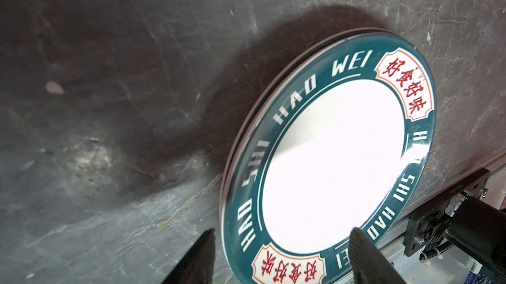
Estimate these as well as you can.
tool tip to the lettered plate at (324, 168) along axis (millimetres): 58
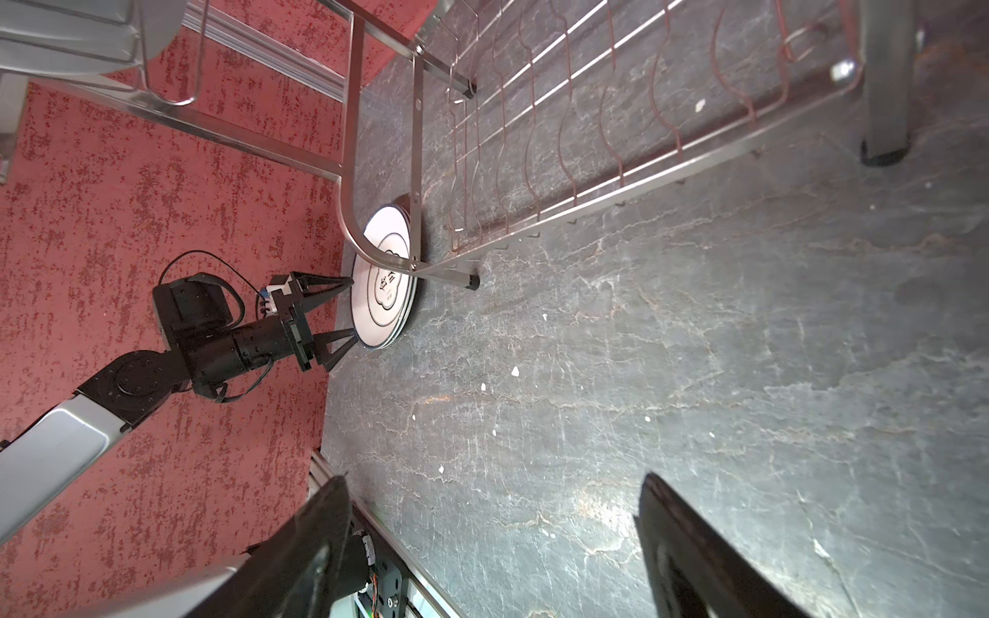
tool tip to the dish rack at (561, 82) along axis (millimetres): 317
